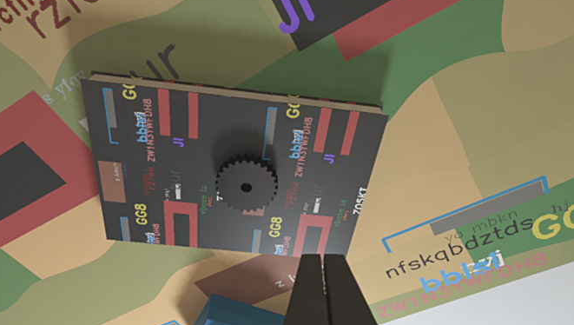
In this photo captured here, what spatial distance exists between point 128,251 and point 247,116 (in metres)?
0.16

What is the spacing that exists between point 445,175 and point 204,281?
8.09 inches

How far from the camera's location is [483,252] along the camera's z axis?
11.77 inches

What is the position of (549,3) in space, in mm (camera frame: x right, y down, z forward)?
(139, -84, 206)

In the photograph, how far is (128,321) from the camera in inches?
13.32

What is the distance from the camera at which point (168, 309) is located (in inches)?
13.00

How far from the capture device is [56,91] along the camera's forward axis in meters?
0.23

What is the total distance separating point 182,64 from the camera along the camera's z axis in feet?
0.72

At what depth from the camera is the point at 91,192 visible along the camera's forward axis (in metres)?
0.26

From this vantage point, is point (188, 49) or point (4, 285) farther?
point (4, 285)

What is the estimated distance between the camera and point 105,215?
0.26 metres

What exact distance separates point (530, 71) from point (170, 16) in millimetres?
207

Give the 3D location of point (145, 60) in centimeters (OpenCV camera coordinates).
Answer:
(-8.1, -5.8, 21.7)

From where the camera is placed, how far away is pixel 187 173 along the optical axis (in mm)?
239

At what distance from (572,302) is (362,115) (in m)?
0.28
